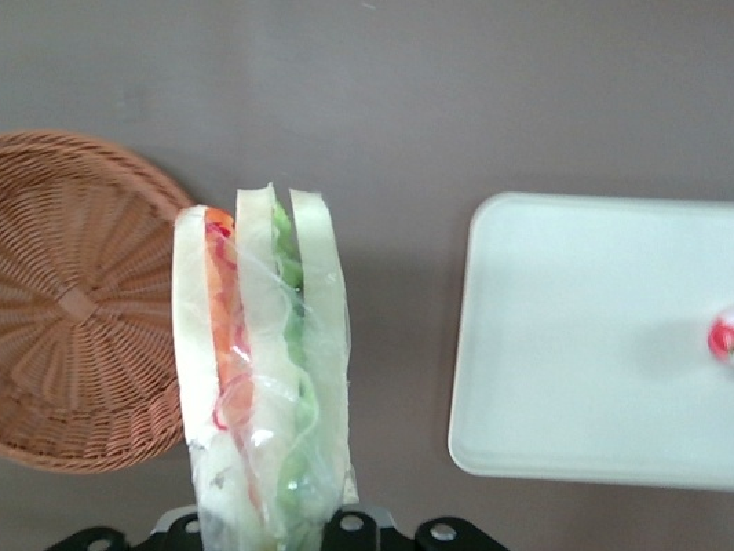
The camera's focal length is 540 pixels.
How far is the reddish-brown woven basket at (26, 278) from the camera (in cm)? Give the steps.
Actual size ≈ 28.3 cm
Edges: (29, 464), (42, 131)
Apparent size = √((42 − 29)² + (464 − 131)²) = 333 px
Distance from the camera = focal length × actual size / apparent size = 540 × 28.3 / 333 = 45.9 cm
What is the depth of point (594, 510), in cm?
52.4
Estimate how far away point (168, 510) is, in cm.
53.6
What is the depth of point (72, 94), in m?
0.455
